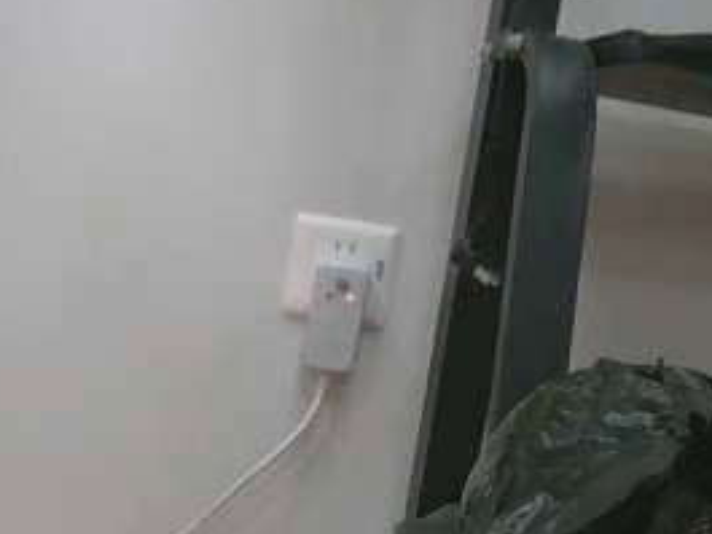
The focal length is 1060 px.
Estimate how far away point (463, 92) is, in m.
0.87
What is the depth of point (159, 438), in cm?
88.3
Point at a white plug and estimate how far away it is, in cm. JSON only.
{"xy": [339, 288], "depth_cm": 85.3}
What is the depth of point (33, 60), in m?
0.82
